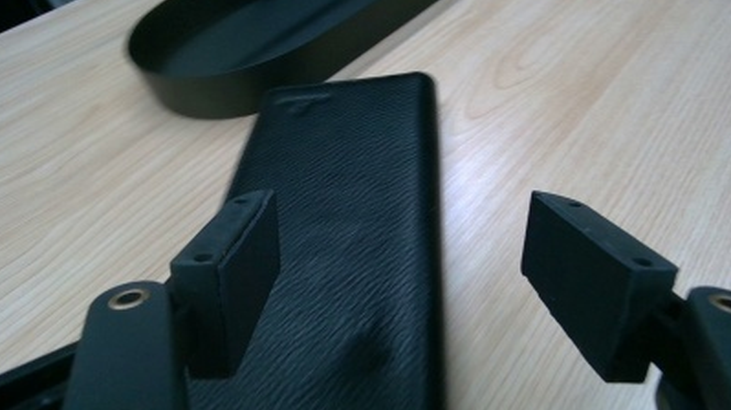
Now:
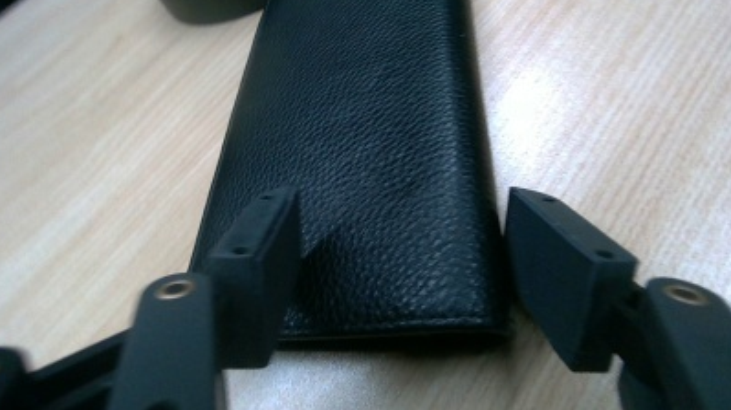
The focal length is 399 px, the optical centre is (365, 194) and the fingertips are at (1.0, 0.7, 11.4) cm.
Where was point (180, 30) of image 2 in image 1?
[163, 115]
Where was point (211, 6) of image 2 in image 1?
[200, 105]
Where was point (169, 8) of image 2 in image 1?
[157, 95]
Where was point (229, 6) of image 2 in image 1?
[219, 108]
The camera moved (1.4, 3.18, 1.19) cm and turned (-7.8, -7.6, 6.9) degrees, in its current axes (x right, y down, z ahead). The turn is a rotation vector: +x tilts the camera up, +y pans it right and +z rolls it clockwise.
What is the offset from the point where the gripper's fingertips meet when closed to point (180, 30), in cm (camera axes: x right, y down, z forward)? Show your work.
In image 1: (163, 115)
Lens distortion: small
With the camera's turn undone = (163, 115) rotated by (7.8, 7.6, -6.9) degrees = (210, 85)
Parallax in y = 85 - 30 = 55 px
Pixels from centre = 85 - 194 = -109 px
Depth = (focal length * move down - pixels from centre * move ahead) / parallax = (399 * 3.18 - (-109) * 1.19) / 55 = (1268.82 - (-129.71)) / 55 = 1398.53 / 55 = 25.4 cm
Right of the camera = (x - centre x) * depth / focal length = (180 - 365) * 25.4 / 399 = -11.8 cm
Down from the camera = (y - centre y) * depth / focal length = (30 - 194) * 25.4 / 399 = -10.4 cm
From the fingertips = (right, down, depth) - fingertips = (-11.8, -10.4, 25.4) - (1.0, 0.7, 11.4) = (-12.8, -11.1, 14.0) cm
If I closed now, would that point be between the fingertips? no
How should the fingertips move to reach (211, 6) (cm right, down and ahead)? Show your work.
In image 1: (200, 105)
Lens distortion: small
With the camera's turn undone = (200, 105) rotated by (7.8, 7.6, -6.9) degrees = (242, 69)
Parallax in y = 69 - 6 = 63 px
Pixels from centre = 69 - 194 = -125 px
Depth = (focal length * move down - pixels from centre * move ahead) / parallax = (399 * 3.18 - (-125) * 1.19) / 63 = (1268.82 - (-148.75)) / 63 = 1417.57 / 63 = 22.5 cm
Right of the camera = (x - centre x) * depth / focal length = (211 - 365) * 22.5 / 399 = -8.7 cm
Down from the camera = (y - centre y) * depth / focal length = (6 - 194) * 22.5 / 399 = -10.6 cm
From the fingertips = (right, down, depth) - fingertips = (-8.7, -10.6, 22.5) - (1.0, 0.7, 11.4) = (-9.7, -11.3, 11.1) cm
If I closed now, would that point be between the fingertips? no
